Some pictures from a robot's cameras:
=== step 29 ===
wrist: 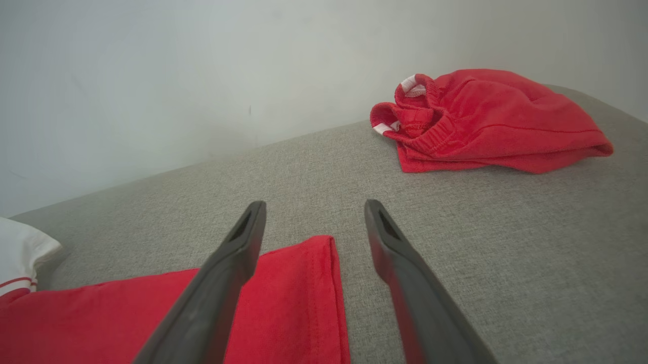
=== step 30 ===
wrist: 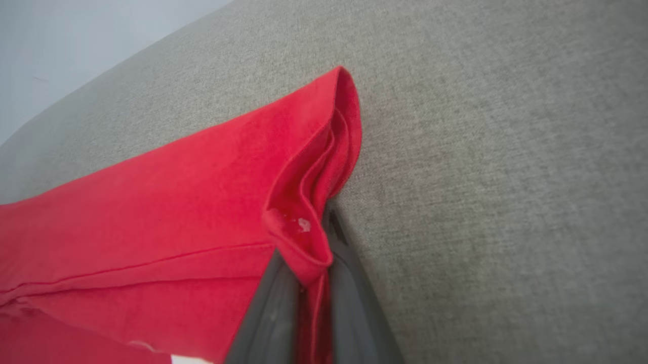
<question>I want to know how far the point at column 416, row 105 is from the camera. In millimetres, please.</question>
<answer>107 millimeters.</answer>
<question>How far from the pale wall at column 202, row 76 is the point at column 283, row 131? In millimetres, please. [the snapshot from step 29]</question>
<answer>159 millimeters.</answer>
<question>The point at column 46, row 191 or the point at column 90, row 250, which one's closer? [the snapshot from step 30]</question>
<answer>The point at column 90, row 250.</answer>
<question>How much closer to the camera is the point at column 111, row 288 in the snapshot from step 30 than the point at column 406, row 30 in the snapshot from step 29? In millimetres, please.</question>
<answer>264 millimeters.</answer>
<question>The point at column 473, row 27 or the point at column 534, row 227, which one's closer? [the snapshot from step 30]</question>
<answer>The point at column 534, row 227.</answer>
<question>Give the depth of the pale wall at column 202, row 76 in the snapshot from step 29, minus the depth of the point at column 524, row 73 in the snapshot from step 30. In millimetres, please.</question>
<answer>298 millimeters.</answer>
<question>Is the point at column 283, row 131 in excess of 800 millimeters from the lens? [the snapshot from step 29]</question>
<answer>No.</answer>
